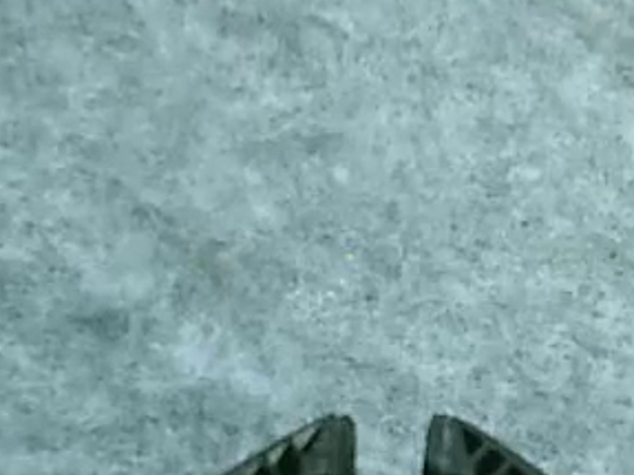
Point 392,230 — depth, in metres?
It's about 0.161 m away.
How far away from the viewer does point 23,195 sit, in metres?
About 0.154 m.
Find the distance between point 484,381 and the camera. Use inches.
The depth is 6.1 in.
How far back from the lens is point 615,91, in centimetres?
It's roughly 17.6 cm from the lens.
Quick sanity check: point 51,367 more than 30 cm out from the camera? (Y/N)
N
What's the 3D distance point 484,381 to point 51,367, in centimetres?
Just about 6.5 cm.
